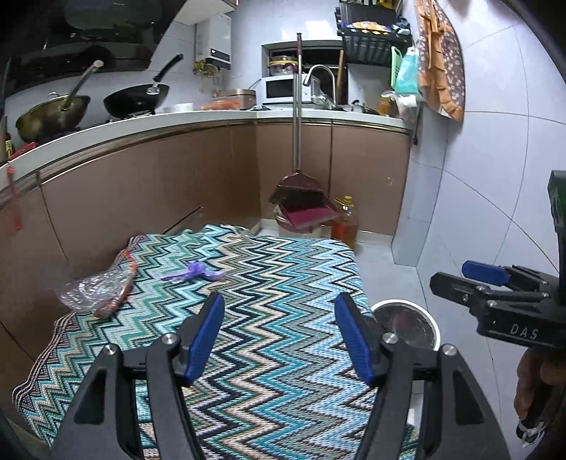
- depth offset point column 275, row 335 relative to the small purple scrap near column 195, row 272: -9.2 cm
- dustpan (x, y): column 304, row 205
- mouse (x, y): no mouse visible
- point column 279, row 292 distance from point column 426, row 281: 95.2 cm
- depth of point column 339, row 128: 106.2 cm
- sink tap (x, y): column 334, row 84
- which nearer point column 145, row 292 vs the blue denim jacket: not found
